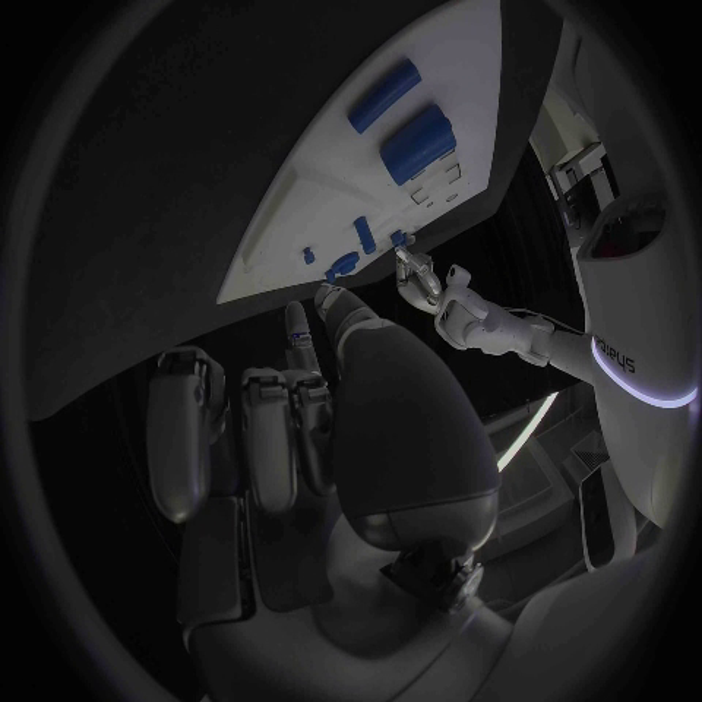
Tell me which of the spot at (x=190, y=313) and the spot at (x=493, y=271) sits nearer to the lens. The spot at (x=190, y=313)
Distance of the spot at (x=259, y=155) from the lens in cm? Around 9.9 centimeters
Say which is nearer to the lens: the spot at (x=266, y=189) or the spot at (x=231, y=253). The spot at (x=266, y=189)
